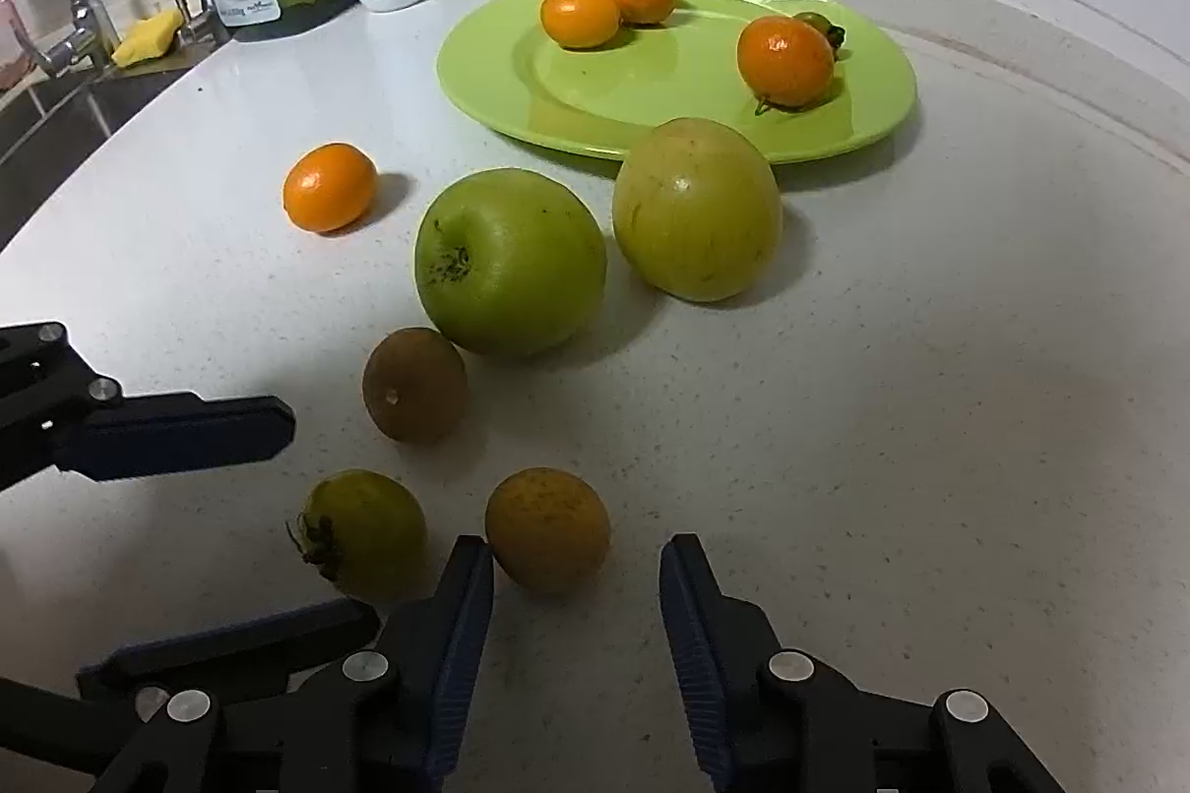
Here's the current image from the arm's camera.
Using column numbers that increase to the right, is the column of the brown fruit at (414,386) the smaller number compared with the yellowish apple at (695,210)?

yes

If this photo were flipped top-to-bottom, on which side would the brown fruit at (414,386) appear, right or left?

left

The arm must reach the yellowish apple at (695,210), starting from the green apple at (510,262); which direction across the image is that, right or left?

right

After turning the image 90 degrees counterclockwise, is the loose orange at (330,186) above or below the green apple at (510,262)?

below

